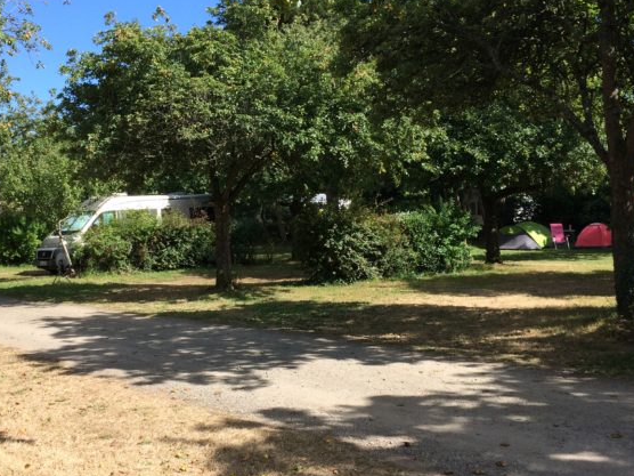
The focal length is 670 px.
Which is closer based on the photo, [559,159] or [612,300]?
[612,300]

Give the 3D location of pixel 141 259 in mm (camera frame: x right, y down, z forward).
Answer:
(-5643, 697, 21187)

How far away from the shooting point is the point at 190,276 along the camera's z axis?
19.4 metres

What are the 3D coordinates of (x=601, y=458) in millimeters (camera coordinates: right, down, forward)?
(1877, 1456, 4479)

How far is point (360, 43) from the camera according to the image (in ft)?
33.5

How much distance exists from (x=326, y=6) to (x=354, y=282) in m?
20.5

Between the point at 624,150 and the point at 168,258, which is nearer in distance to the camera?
the point at 624,150

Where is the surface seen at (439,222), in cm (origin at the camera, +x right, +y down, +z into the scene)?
(324, -42, 1790)

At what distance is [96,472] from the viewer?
425 cm

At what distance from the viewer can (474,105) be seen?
37.2ft

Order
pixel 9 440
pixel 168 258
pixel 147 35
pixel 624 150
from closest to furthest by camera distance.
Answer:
1. pixel 9 440
2. pixel 624 150
3. pixel 147 35
4. pixel 168 258

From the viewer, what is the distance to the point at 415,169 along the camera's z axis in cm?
1902

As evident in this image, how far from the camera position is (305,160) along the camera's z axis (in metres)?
14.0

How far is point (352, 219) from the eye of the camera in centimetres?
1625

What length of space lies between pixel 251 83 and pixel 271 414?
8.86m

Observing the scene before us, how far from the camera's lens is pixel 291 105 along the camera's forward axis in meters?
13.3

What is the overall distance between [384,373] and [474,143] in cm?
1273

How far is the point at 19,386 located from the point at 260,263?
1725cm

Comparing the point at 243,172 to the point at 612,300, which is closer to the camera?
the point at 612,300

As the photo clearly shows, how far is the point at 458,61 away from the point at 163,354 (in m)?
6.13

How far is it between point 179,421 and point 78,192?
18.3 metres

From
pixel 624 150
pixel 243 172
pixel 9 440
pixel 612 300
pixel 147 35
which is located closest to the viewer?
pixel 9 440

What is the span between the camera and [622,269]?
30.4 feet
